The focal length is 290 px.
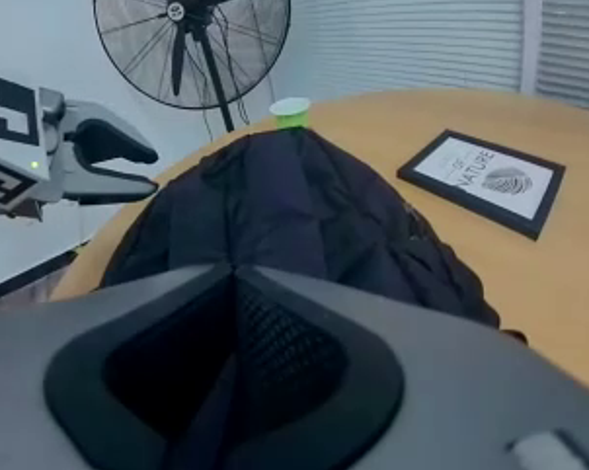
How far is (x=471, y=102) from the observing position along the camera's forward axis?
547 mm

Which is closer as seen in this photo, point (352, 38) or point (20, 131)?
point (20, 131)

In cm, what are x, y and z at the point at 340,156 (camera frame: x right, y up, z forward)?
(5.6, 8.9, 34.5)

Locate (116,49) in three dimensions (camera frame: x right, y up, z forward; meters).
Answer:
(-0.668, 0.660, 0.817)

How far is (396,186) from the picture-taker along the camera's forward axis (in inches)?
16.39

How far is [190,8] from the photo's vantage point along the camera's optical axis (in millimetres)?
732

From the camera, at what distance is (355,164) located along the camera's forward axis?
1.105 ft

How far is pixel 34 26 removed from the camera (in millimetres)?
684

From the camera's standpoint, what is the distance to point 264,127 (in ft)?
2.017

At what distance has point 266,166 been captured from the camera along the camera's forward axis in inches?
13.25

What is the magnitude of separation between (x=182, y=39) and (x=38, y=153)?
0.950 m

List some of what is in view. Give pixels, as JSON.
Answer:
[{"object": "strap", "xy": [190, 469]}]

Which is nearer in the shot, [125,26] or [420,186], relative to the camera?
[420,186]

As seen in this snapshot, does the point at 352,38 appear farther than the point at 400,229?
Yes

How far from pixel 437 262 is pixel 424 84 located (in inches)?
28.15

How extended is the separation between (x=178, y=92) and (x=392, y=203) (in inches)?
38.79

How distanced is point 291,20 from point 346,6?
279mm

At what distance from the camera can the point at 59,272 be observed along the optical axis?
1.329 metres
